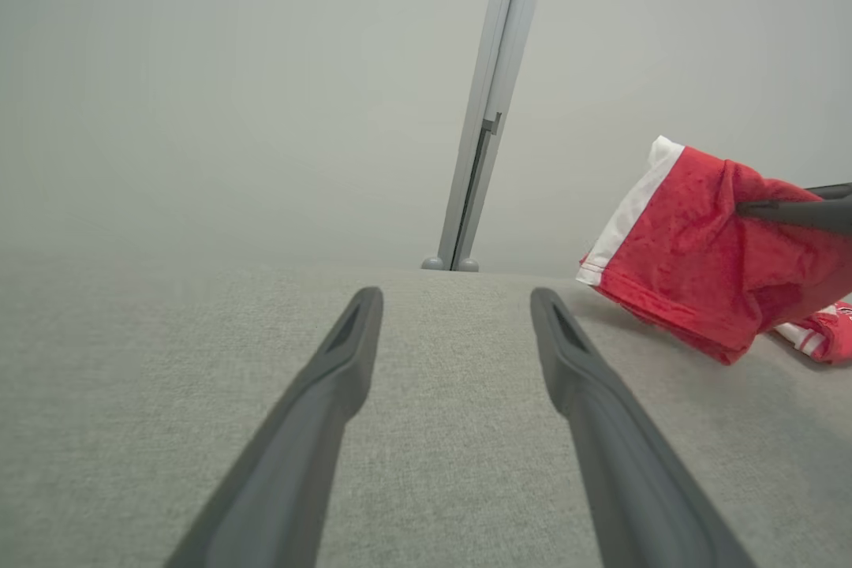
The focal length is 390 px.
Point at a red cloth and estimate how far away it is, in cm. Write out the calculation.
Location: (719, 274)
Edge pixels: (627, 195), (816, 310)
Span in the image = √((816 − 627)² + (310 − 195)²) = 221 px
True span ≈ 16.9 cm
Distance = focal length × true span ÷ span in the image = 390 × 16.9 ÷ 221 = 29.8 cm
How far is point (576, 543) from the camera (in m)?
0.173
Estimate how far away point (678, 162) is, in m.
0.305
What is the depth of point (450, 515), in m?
0.173
